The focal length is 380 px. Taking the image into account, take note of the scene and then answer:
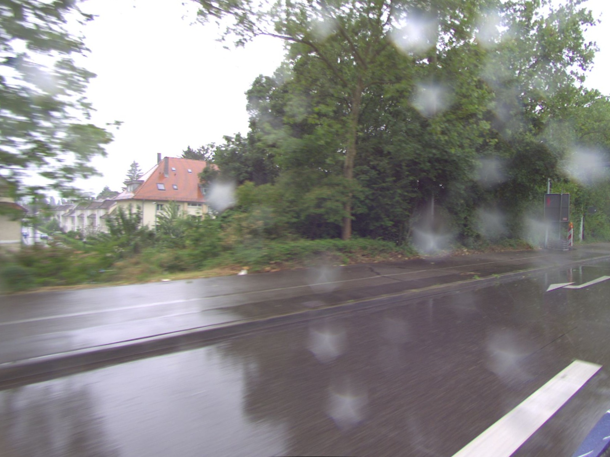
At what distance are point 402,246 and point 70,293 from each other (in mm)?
10945

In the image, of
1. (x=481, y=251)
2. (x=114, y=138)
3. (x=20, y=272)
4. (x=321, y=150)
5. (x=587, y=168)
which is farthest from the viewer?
(x=587, y=168)

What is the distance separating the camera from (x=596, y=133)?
2576cm

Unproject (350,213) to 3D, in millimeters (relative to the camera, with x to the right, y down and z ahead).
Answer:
(1765, -548, 14391)

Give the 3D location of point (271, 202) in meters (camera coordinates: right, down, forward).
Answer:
(-1.04, -0.78, 11.98)

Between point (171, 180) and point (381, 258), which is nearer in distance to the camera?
point (381, 258)

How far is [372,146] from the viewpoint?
15.3 m

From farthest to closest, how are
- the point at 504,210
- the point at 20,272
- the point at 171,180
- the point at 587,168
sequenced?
the point at 171,180, the point at 587,168, the point at 504,210, the point at 20,272

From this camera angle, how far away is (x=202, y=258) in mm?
11382

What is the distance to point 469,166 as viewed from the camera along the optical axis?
14.6 m

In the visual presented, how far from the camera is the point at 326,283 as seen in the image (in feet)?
27.8

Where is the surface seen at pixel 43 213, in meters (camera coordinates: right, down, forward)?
(-4.92, -0.28, 7.26)

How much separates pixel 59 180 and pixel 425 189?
11872 mm

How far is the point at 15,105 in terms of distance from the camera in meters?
6.33

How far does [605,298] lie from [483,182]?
1066cm

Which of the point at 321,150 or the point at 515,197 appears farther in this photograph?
the point at 515,197

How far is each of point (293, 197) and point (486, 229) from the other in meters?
10.9

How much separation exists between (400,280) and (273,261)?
136 inches

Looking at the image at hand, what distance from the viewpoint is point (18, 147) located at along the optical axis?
7.32m

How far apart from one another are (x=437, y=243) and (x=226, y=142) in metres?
13.0

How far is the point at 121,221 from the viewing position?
25.9 meters

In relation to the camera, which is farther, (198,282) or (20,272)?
(198,282)

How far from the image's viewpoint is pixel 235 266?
383 inches
